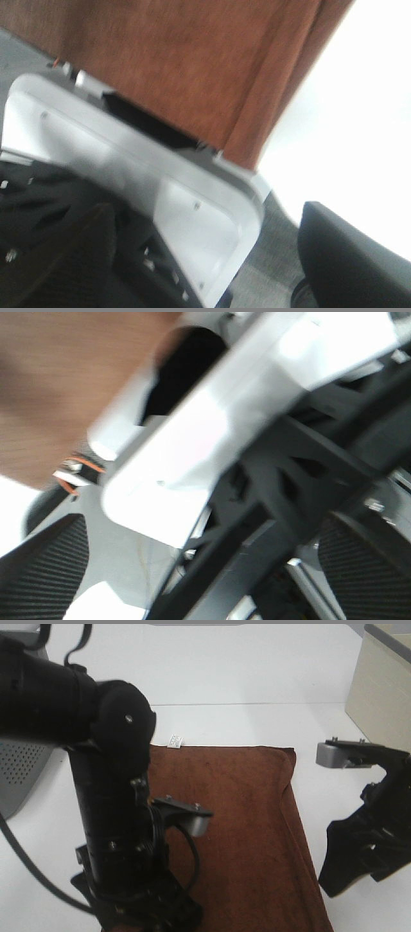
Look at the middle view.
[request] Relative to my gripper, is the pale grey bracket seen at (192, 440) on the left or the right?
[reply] Left.
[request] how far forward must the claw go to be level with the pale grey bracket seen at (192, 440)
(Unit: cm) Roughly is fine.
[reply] Roughly 32 centimetres.
